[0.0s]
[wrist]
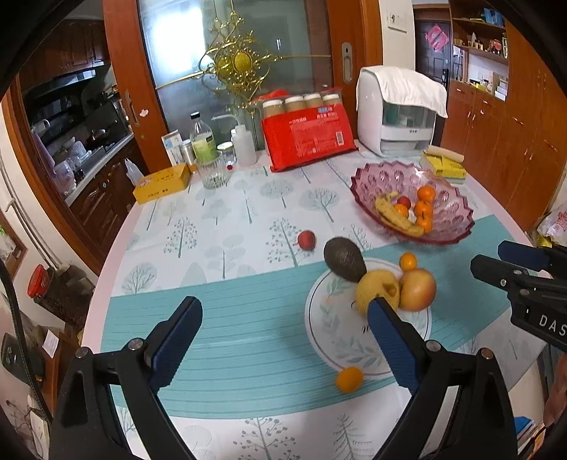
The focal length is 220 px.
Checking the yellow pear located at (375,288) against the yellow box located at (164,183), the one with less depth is the yellow pear.
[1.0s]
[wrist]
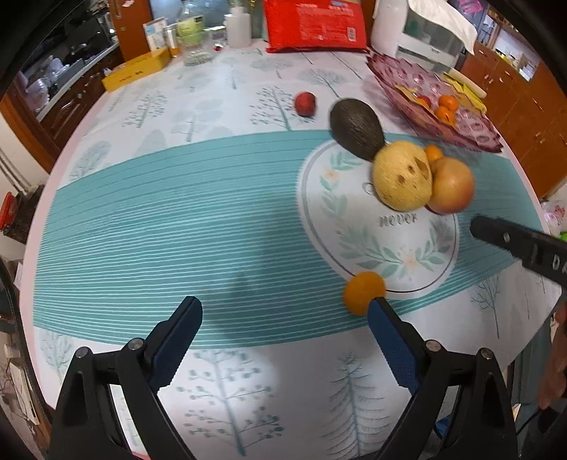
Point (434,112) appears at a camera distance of 27cm.
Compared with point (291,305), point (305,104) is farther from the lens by 7cm.
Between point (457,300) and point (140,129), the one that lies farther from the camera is point (140,129).
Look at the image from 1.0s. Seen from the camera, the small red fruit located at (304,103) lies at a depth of 24cm.
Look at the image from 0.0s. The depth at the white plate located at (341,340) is 27cm.
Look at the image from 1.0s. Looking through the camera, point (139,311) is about 16cm away.
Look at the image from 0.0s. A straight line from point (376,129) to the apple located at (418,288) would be 51cm long.
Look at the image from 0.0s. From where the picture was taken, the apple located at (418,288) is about 25cm away.
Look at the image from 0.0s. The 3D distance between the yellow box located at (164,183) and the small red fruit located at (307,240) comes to 48cm.
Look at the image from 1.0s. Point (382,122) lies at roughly 27cm from the camera.
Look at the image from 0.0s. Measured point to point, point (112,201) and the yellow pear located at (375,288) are 176cm apart.
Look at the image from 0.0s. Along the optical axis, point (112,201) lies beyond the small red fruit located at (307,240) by 89cm.
